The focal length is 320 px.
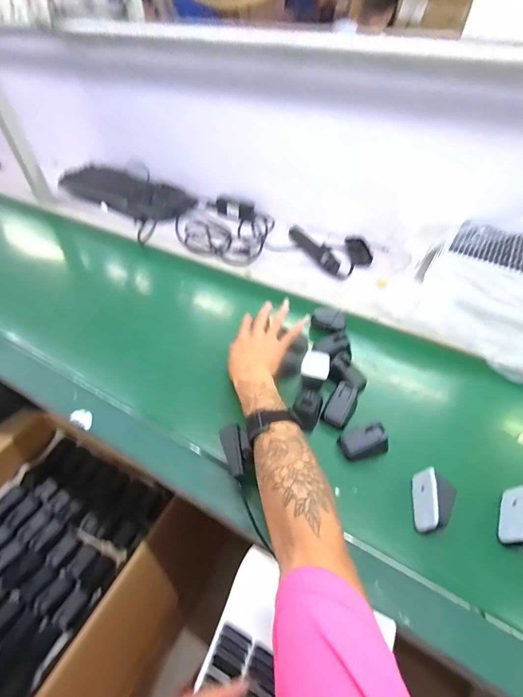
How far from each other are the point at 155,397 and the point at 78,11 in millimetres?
1108

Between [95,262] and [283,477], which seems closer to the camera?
[283,477]

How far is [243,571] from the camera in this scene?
1.235 feet

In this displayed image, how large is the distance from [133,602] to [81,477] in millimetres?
305

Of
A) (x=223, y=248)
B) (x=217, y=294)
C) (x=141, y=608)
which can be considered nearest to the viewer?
(x=141, y=608)

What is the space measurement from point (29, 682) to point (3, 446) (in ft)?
1.44

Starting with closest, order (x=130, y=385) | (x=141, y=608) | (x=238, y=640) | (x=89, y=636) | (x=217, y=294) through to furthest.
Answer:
(x=238, y=640) → (x=89, y=636) → (x=141, y=608) → (x=130, y=385) → (x=217, y=294)

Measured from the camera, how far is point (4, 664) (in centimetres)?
57.8

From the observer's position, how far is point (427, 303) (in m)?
0.65

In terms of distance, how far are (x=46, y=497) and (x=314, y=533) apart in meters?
0.74

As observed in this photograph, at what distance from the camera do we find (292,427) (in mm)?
378

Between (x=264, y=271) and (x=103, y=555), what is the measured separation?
0.74m

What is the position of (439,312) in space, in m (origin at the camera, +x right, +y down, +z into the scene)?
(0.353, -0.071, 0.635)

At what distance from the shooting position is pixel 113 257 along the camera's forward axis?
121.5cm

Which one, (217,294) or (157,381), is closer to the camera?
(157,381)

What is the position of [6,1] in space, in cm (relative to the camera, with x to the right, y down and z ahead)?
(-58.7, -79.8, 73.6)

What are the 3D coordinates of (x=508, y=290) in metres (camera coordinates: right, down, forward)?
(0.458, -0.108, 0.592)

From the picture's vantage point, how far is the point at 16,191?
1222mm

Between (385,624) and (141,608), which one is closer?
(385,624)

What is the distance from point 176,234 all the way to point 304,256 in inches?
13.77

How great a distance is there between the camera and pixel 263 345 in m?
0.51

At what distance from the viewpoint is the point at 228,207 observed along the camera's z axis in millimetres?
915

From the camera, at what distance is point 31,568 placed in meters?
0.67
